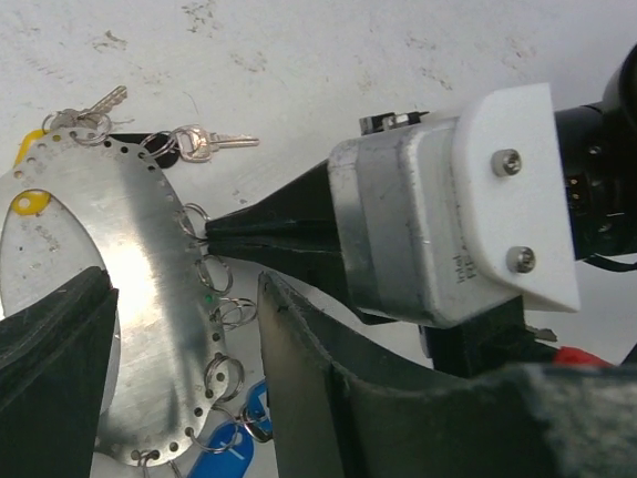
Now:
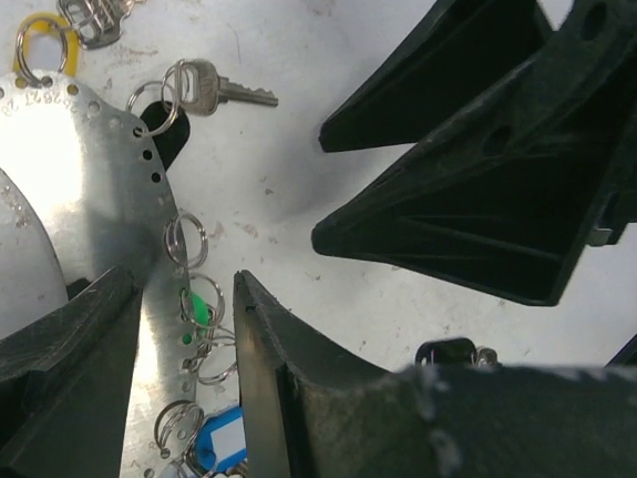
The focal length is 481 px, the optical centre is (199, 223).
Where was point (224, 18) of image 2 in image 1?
[180, 88]
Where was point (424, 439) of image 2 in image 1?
on the gripper
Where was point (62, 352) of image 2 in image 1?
on the gripper
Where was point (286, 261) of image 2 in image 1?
hidden
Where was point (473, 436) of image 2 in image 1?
on the gripper
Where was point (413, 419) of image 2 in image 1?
on the gripper
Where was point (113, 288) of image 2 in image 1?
on the gripper
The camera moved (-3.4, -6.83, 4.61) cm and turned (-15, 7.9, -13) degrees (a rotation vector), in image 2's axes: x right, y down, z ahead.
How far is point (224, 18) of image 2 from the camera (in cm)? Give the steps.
Same point in image 1: (180, 88)
Lens distortion: small
Without the rotation = (180, 88) rotated by (15, -7.9, 13) degrees = (157, -73)
Disparity in y = -73 - 18 = -91 px
Pixels from centre = -73 - 223 = -296 px
Depth = (focal length × move down - pixels from centre × move ahead) / disparity = (481 × (-6.83) - (-296) × 4.61) / (-91) = (-3285.23 - (-1364.56)) / (-91) = -1920.67 / (-91) = 21.1 cm
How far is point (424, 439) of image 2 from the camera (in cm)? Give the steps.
Same point in image 1: it moves with the camera, so can't triangulate
Estimated depth ≈ 3.0 cm
